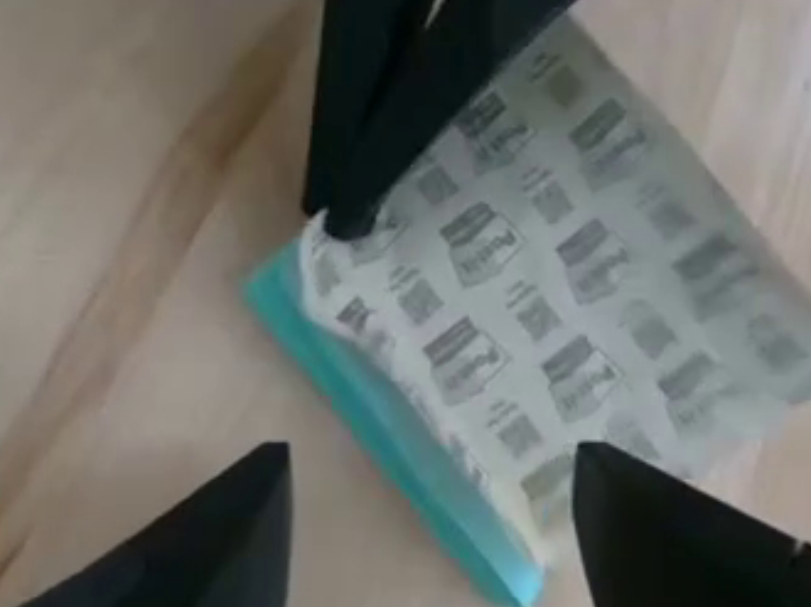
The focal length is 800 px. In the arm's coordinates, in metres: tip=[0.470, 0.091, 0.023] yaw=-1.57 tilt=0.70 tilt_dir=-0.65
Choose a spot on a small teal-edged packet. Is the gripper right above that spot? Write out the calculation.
Small teal-edged packet: at (598, 281)
Spot straight below the gripper: (338, 474)
Gap right in the picture ≈ 0.040 m
Gap up in the picture ≈ 0.033 m
Picture right, in the arm's axes = (cos(yaw), sin(yaw)) = (cos(-1.57), sin(-1.57)) = (0.001, -1.000)
Picture up, in the arm's axes = (-sin(yaw), cos(yaw)) = (1.000, 0.001)
Move = gap right × picture right + gap up × picture up = 0.040 × (0.001, -1.000) + 0.033 × (1.000, 0.001) = (0.033, -0.040) m
New position = tip + move = (0.470, 0.091) + (0.033, -0.040) = (0.503, 0.051) m
Distance to move = √(0.033² + (-0.040)²) = 0.052 m
Lined up (within 0.02 m)? 0.052 ≥ 0.02, so no
